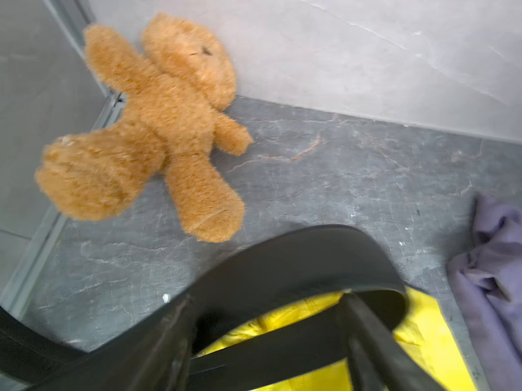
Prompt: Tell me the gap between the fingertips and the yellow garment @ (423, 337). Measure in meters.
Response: Estimated at 0.290 m.

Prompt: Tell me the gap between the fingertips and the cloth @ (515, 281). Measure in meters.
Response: Estimated at 0.329 m.

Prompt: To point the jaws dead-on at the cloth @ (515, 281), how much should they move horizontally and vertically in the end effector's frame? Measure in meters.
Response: In the gripper frame, pointing the fingers straight at the cloth @ (515, 281) calls for a shift of 0.285 m to the right and 0.118 m down.

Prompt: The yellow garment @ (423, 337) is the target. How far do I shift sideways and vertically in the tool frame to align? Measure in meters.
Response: The gripper should go 0.193 m to the right and 0.191 m down.

